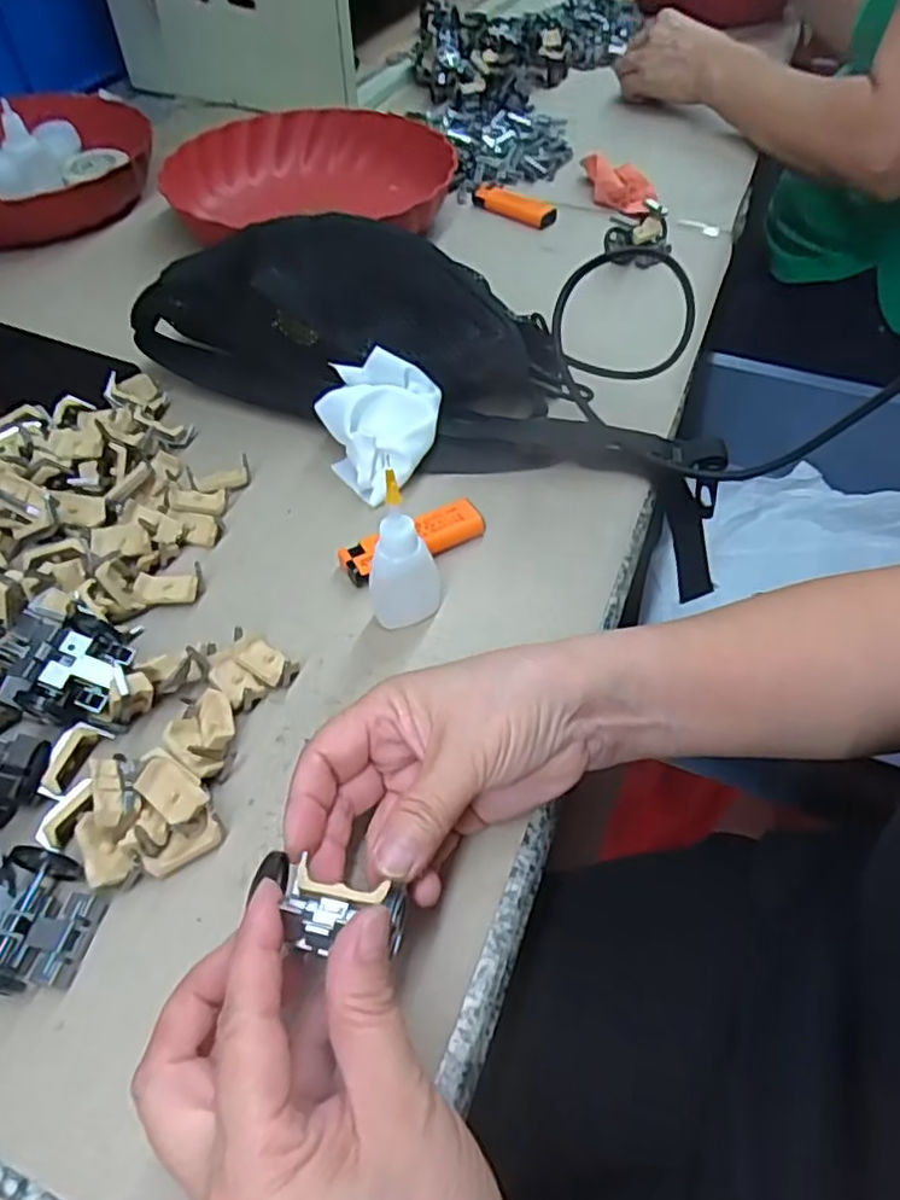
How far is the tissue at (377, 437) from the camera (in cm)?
44.4
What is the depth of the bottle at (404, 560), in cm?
35.2
